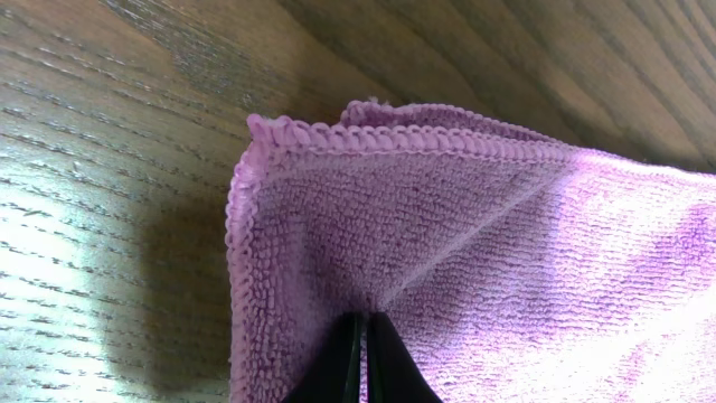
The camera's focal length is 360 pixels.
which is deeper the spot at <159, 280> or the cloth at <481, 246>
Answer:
the cloth at <481, 246>
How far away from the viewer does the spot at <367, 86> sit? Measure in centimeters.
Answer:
I'd estimate 8.5 cm.
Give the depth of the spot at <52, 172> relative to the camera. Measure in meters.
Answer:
Roughly 0.066 m.
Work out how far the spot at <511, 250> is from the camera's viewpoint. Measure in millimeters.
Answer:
It's 107 mm away.
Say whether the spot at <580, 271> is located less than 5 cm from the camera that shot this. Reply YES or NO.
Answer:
NO
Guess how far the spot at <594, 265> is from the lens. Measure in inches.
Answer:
The camera is 4.8 in from the spot at <594, 265>.
